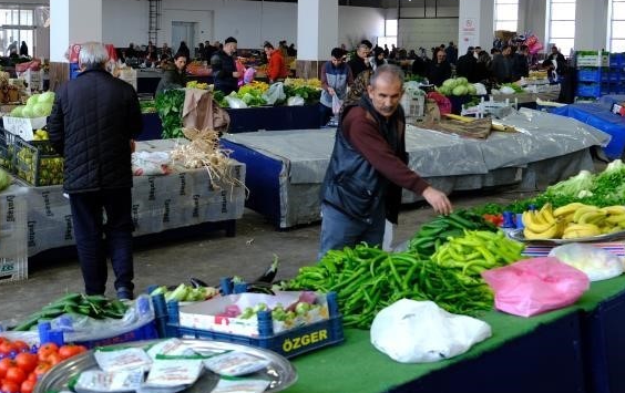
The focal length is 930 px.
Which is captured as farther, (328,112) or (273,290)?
(328,112)

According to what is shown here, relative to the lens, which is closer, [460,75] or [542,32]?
[460,75]

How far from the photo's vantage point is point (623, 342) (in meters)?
3.48

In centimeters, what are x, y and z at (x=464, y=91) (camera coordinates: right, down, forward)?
(215, -149, 1331)

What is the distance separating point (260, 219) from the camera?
8.53m

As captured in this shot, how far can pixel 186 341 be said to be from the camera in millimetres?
2382

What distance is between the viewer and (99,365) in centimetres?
224

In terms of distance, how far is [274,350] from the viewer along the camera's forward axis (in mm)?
2671

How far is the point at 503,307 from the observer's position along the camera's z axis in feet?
10.8

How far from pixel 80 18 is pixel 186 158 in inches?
216

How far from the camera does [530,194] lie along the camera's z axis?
10.2 metres

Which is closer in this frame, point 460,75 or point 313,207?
point 313,207

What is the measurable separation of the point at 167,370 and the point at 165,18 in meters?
33.1

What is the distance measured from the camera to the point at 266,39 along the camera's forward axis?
3767 centimetres

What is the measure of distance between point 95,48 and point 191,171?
2335 mm

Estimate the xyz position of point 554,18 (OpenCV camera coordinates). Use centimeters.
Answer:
(893, -661, 3481)

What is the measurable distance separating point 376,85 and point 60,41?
29.6ft

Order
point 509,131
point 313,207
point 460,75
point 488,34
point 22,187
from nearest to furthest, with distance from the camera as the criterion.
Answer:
point 22,187 → point 313,207 → point 509,131 → point 460,75 → point 488,34

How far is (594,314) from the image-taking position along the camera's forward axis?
3356 millimetres

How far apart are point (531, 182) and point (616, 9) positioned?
24.5m

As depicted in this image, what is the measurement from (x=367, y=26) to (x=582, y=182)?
37.8 m

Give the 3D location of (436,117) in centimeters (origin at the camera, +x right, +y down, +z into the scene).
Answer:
(136, -87, 1037)

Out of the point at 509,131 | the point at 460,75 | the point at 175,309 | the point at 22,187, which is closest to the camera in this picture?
the point at 175,309
